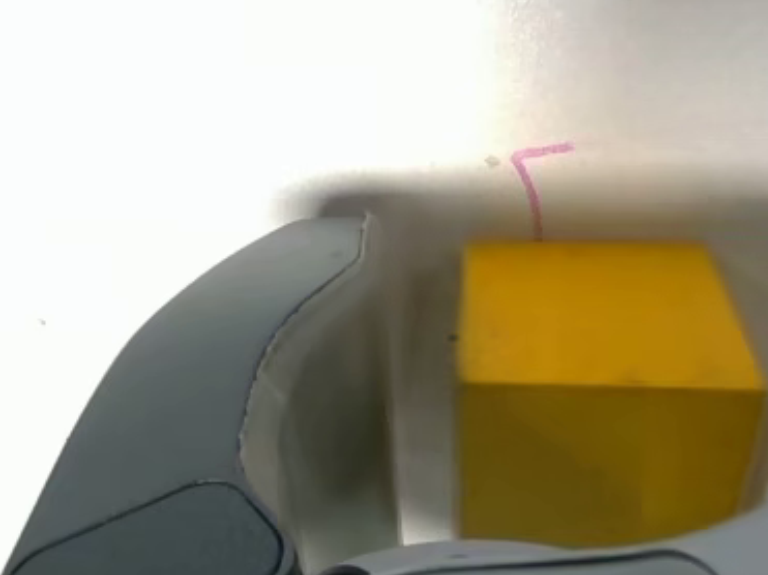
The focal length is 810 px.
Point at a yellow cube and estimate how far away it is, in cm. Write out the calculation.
Position in the image: (609, 371)
Opposite edges: (460, 394), (762, 394)
Span in pixels = 762 − 460 = 302 px
Real span ≈ 3.8 cm
Depth = focal length × real span / span in pixels = 810 × 3.8 / 302 = 10.2 cm
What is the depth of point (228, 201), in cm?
14.2
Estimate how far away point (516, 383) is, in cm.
10.5
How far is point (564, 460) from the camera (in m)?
0.109
